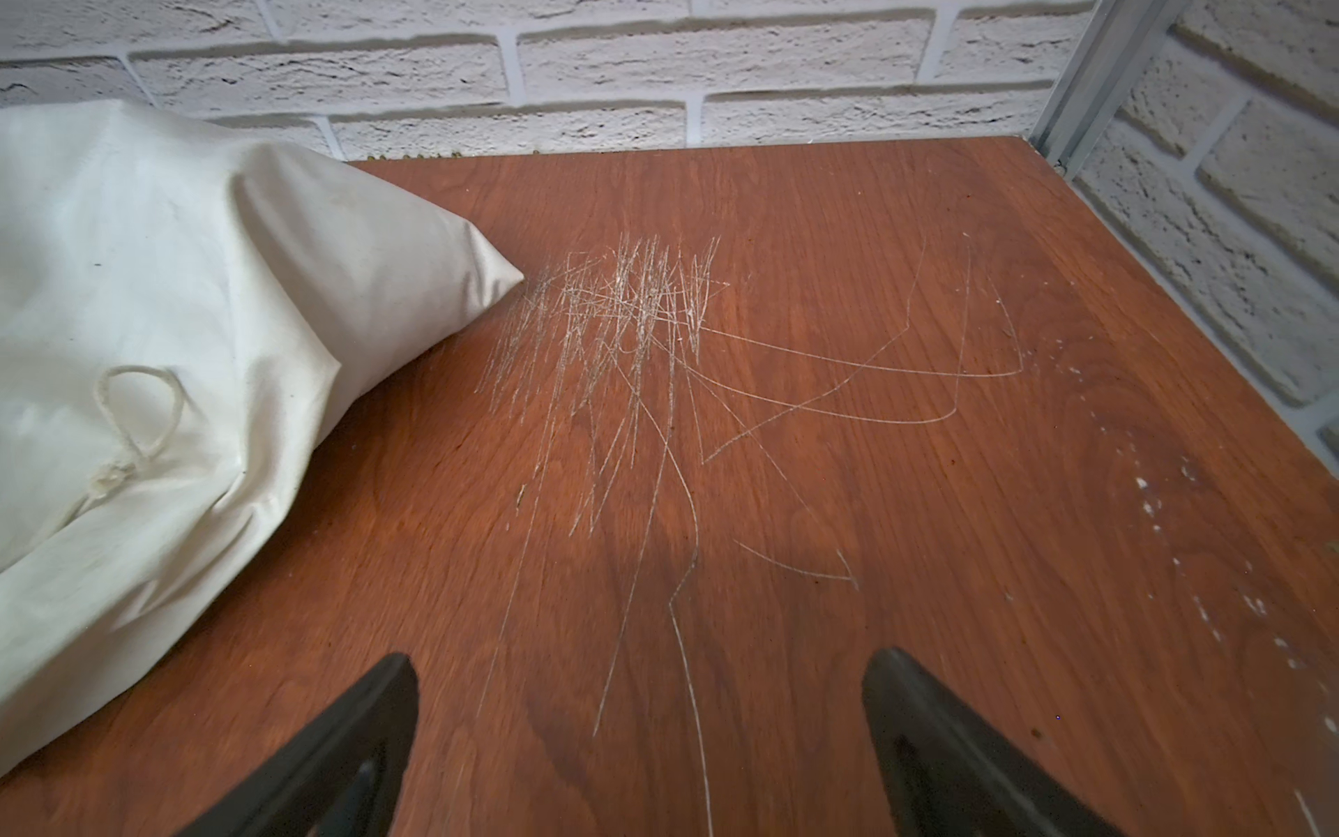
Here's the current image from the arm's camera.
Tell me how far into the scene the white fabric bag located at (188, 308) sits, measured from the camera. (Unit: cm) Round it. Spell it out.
seventeen centimetres

